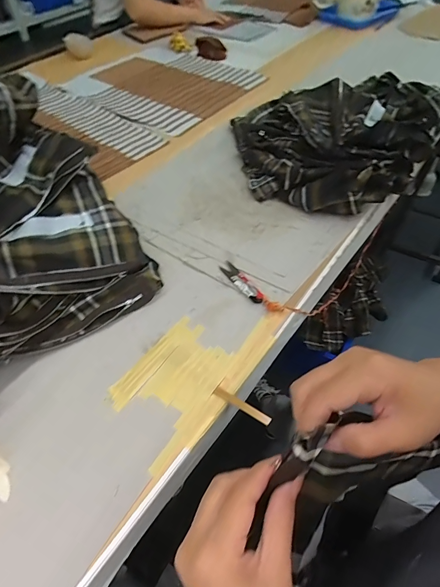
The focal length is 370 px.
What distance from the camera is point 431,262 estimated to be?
4.712 feet

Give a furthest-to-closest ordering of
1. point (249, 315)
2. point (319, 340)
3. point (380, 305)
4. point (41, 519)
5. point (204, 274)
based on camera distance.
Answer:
point (380, 305) → point (319, 340) → point (204, 274) → point (249, 315) → point (41, 519)

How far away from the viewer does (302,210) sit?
67.7 centimetres

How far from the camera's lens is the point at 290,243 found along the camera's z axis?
2.049ft

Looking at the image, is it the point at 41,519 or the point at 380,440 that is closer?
the point at 380,440

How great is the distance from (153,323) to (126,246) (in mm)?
123

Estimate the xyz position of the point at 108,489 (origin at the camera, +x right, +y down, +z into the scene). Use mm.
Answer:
(-123, 217, 395)

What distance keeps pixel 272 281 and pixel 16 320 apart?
14.62 inches

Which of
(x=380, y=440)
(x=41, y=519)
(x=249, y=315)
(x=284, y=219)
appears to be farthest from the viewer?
(x=284, y=219)

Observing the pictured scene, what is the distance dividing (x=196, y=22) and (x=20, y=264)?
1311mm

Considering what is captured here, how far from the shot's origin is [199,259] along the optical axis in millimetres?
621

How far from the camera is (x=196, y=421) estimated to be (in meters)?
0.431

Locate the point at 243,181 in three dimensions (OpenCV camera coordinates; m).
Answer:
(0.048, -0.222, 0.749)

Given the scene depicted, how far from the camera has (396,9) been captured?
1406mm

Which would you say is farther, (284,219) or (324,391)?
(284,219)

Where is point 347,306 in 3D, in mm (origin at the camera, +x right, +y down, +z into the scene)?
(384, 41, 1099)

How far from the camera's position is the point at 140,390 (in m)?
0.459

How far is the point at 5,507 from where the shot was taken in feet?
1.254

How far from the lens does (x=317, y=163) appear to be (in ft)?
2.238

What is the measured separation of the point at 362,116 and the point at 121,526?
0.713 metres

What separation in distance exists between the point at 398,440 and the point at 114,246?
1.456 feet

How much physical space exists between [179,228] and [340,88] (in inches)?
15.70

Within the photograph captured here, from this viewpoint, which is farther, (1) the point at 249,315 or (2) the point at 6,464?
(1) the point at 249,315
